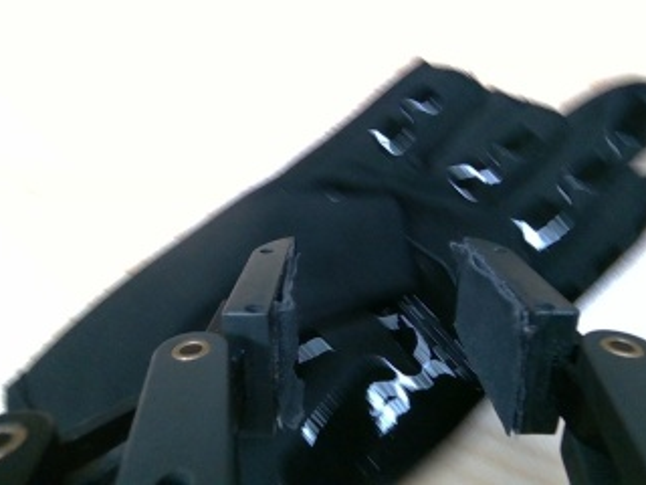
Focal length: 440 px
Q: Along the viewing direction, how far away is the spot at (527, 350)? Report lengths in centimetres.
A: Looks like 6.8 centimetres.
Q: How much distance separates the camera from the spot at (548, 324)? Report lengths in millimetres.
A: It's about 67 millimetres away.
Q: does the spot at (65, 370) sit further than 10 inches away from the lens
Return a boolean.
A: False
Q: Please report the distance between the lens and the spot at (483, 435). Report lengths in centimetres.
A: Roughly 11.1 centimetres from the viewpoint.
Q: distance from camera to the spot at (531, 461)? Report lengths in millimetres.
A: Looks like 122 millimetres.
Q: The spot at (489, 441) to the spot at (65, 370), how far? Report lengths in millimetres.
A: Just about 121 millimetres.
